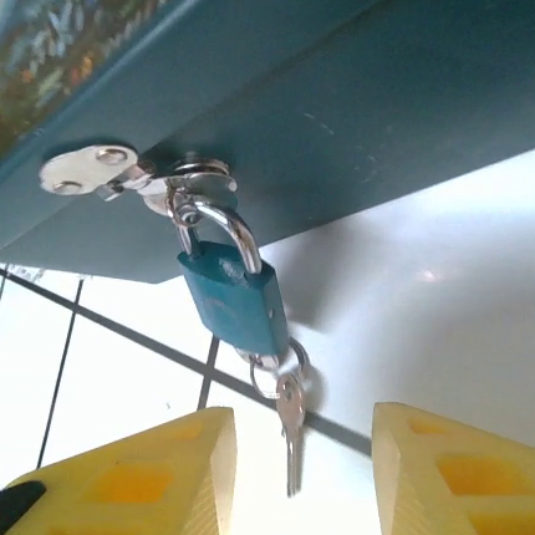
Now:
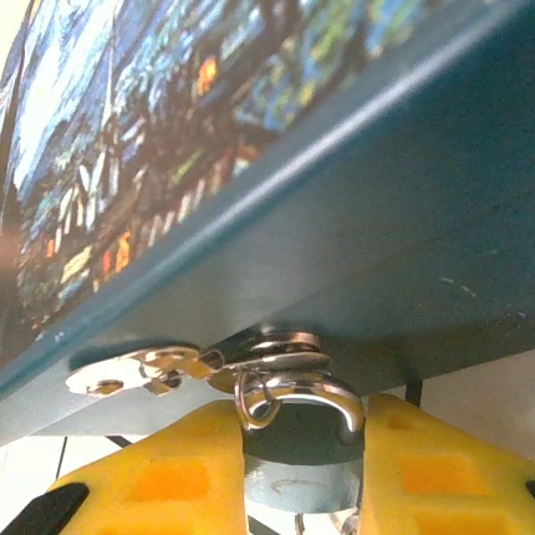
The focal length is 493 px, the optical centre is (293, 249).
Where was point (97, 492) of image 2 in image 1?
on the gripper
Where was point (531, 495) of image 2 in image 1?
on the gripper
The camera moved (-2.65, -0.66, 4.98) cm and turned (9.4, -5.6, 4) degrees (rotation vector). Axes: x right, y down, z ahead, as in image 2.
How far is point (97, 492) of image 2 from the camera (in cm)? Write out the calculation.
In image 1: it moves with the camera, so can't triangulate
Depth ≈ 6.2 cm
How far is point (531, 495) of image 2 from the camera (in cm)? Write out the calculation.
In image 1: it moves with the camera, so can't triangulate
Depth ≈ 6.0 cm
